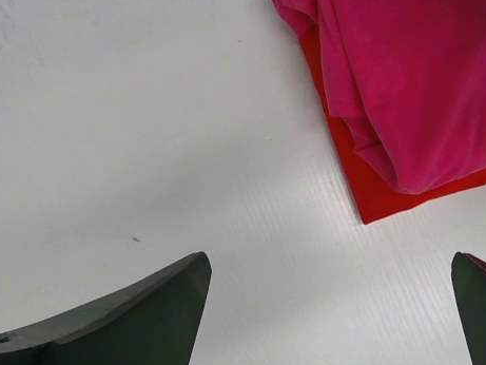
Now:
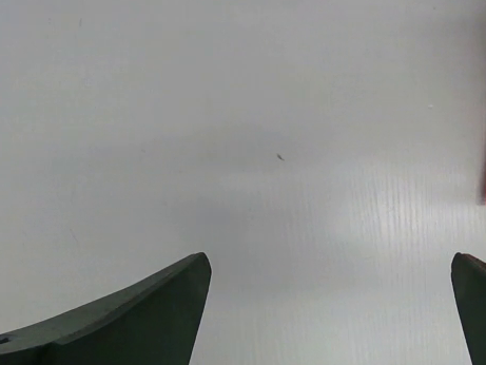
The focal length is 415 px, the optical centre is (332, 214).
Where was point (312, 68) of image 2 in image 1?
[135, 146]
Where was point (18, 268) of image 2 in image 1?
out of view
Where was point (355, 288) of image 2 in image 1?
[257, 344]
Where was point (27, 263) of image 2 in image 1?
out of view
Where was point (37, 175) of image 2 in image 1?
out of view
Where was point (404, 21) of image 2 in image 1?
[211, 69]
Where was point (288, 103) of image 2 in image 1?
[124, 190]
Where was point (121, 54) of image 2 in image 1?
out of view
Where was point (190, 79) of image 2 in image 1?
[13, 200]
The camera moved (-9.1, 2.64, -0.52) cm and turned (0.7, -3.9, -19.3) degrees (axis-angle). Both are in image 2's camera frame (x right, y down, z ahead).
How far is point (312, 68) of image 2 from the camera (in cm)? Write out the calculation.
Same point in image 1: (135, 146)
Lens distortion: small
With the camera's turn undone = (135, 146) rotated by (-0.7, 3.9, 19.3) degrees = (200, 98)
Disparity in x = 200 - 312 = -112 px
Pixels from centre = 200 - 332 = -132 px
Depth = (focal length * move right - pixels from centre * move ahead) / disparity = (415 * (-9.1) - (-132) * (-0.52)) / (-112) = (-3776.5 - 68.64) / (-112) = -3845.14 / (-112) = 34.3 cm
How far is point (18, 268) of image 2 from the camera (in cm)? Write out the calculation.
Same point in image 1: out of view, so can't triangulate
Depth ~ 33.8 cm
